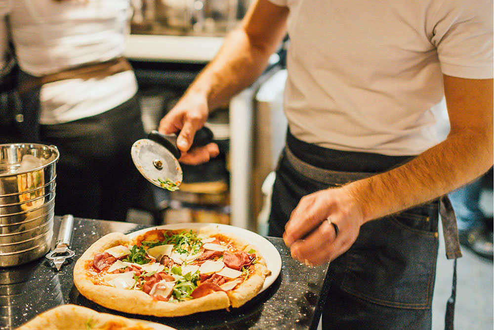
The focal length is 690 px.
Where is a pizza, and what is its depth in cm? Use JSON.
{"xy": [171, 272], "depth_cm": 106.2}
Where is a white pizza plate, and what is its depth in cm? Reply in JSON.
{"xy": [239, 232], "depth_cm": 118.5}
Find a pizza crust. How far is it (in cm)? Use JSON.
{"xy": [164, 306], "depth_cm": 96.2}
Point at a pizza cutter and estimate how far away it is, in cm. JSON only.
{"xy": [164, 157], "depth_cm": 116.0}
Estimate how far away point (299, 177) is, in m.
1.350
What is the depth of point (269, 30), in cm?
151.3
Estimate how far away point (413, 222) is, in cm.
121.6
